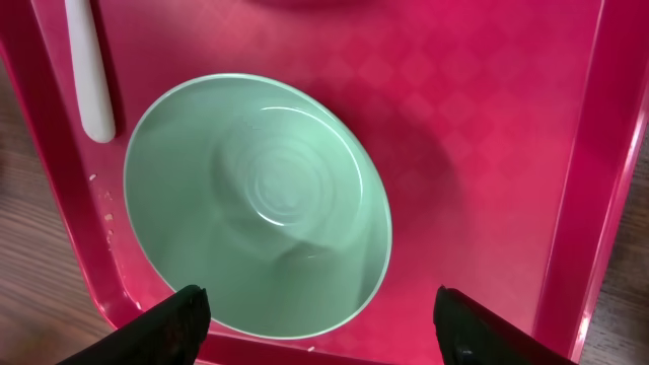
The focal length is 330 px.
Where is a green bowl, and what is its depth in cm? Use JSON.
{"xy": [258, 207], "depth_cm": 18.7}
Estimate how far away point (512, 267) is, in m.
0.162
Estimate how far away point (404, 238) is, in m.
0.172
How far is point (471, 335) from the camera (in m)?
0.074
